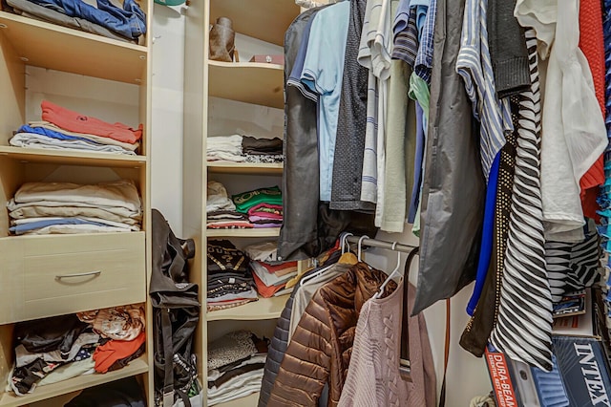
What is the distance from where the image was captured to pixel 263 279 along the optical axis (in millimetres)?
1466

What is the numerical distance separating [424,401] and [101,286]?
1.03 meters

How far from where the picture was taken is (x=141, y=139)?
119 cm

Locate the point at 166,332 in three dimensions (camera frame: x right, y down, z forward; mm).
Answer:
(-479, 443, 1175)

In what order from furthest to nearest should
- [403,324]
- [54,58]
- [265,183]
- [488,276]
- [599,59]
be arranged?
[265,183], [54,58], [403,324], [488,276], [599,59]

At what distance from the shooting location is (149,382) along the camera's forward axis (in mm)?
1142

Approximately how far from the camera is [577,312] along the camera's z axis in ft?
2.05

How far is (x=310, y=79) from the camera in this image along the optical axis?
1.02m

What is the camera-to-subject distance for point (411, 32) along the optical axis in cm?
76

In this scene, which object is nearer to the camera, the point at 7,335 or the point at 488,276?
the point at 488,276

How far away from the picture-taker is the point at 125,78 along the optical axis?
4.42 ft

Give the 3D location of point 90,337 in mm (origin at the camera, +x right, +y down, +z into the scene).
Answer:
(-696, 434, 1101)

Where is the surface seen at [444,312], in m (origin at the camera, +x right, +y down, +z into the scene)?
(0.42, 0.33, 1.04)

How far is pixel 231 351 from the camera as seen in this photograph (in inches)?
55.9

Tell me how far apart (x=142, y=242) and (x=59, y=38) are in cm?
65

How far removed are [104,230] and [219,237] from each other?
1.31 ft

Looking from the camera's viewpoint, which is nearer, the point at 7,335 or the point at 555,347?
the point at 555,347

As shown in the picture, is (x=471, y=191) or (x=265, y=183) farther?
(x=265, y=183)

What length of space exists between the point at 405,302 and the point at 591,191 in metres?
0.52

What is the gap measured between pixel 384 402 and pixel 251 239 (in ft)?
3.17

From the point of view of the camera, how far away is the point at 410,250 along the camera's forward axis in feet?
3.03

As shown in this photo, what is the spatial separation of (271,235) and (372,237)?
39cm

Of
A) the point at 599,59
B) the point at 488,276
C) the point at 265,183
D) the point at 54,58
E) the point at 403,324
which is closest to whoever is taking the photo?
the point at 599,59
